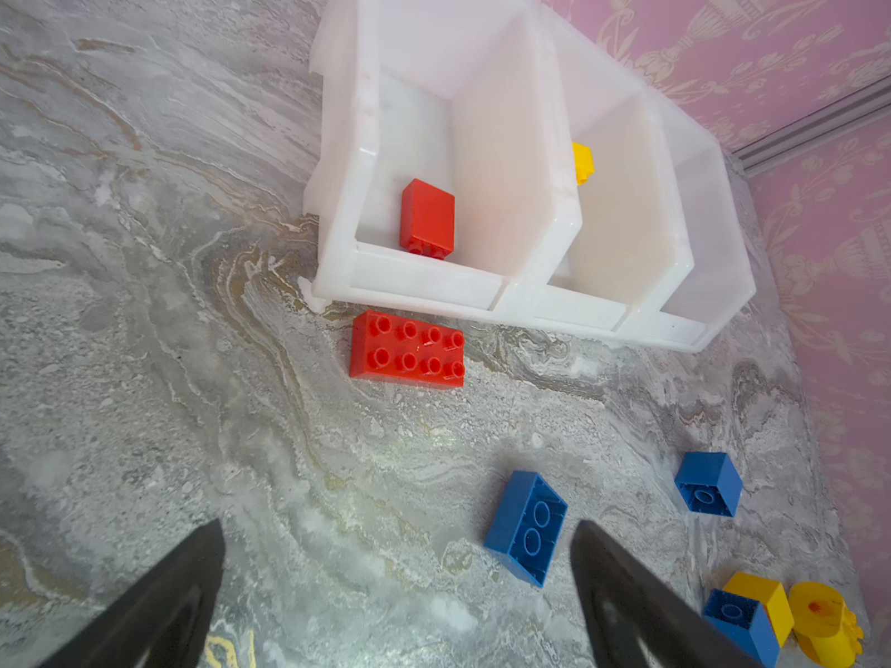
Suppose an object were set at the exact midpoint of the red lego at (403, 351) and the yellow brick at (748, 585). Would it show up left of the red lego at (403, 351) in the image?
no
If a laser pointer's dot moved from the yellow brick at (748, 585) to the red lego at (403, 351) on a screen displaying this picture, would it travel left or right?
left
